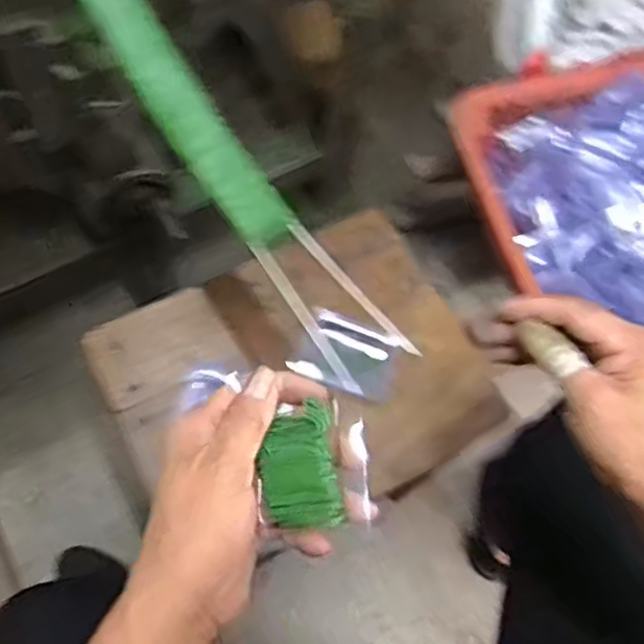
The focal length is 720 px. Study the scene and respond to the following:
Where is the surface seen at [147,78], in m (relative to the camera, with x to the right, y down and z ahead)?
(-0.128, -0.178, 0.512)

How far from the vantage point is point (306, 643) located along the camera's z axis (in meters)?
0.98

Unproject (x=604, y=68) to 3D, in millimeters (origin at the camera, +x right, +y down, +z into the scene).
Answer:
(381, -346, 979)

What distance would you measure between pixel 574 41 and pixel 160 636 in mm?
899

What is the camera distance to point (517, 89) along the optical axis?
95.6cm

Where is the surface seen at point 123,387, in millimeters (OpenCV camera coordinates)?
(-182, 59, 649)

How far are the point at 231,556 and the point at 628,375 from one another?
22.9 cm

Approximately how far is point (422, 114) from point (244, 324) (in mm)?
967

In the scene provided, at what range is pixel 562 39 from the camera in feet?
3.09

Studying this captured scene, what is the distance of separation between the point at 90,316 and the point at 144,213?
24.6 centimetres

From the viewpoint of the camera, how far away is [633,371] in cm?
38.9

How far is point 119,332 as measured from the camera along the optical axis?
0.65 m

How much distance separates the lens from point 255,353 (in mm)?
675

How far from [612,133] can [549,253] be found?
0.579 feet

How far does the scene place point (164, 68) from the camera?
51.7cm

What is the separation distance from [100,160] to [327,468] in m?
0.61

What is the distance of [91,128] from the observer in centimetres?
78.8

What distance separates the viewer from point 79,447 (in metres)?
1.07
